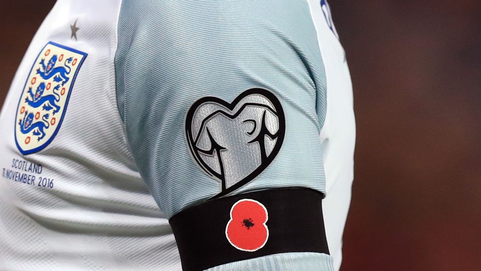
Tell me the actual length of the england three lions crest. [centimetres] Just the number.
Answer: 9.7
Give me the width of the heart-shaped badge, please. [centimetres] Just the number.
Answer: 6.7
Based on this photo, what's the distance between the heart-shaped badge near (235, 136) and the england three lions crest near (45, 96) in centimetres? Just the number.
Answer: 22.0
